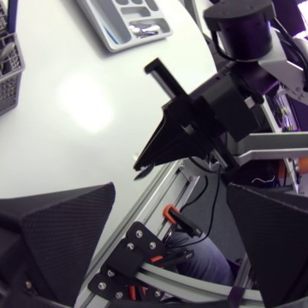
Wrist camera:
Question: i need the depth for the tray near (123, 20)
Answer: Estimated at 401 mm.

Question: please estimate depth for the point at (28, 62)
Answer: 284 mm.

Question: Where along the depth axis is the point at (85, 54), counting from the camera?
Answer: Roughly 369 mm.

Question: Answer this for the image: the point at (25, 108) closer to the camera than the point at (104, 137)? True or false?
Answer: true

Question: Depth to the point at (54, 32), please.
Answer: Roughly 321 mm from the viewpoint.

